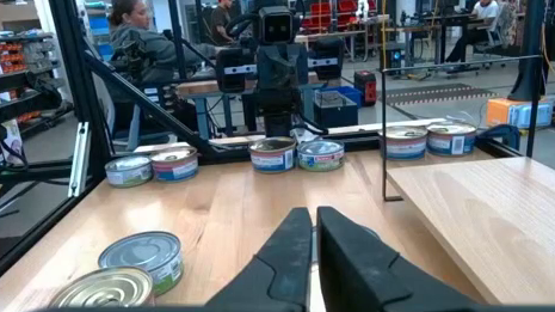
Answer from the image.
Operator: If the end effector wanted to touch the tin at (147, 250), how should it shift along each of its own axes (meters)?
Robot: 0.143 m to the left, 0.177 m down, 0.265 m forward
